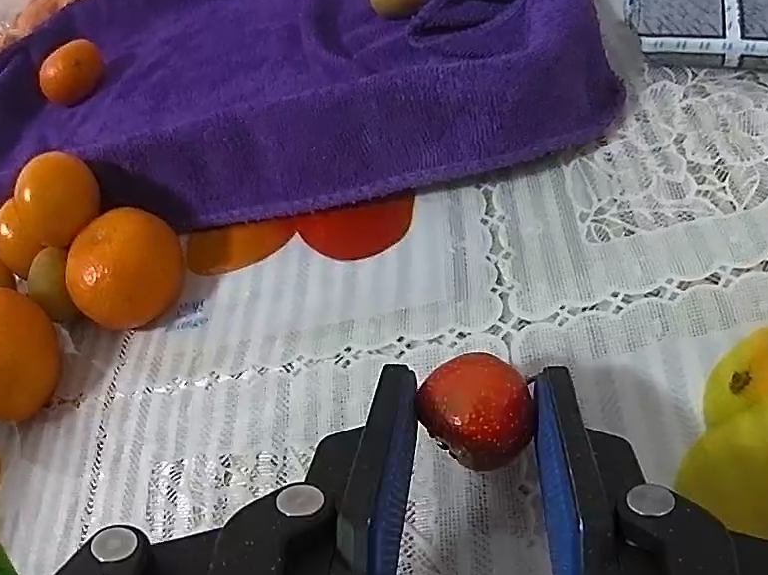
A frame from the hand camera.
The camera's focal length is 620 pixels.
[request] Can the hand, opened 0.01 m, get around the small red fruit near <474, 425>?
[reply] no
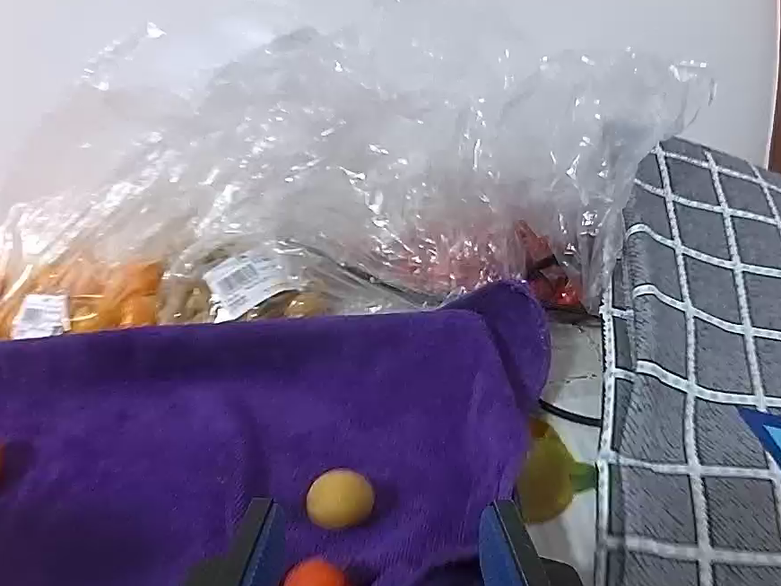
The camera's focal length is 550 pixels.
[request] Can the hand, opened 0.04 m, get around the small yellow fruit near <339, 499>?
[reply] yes
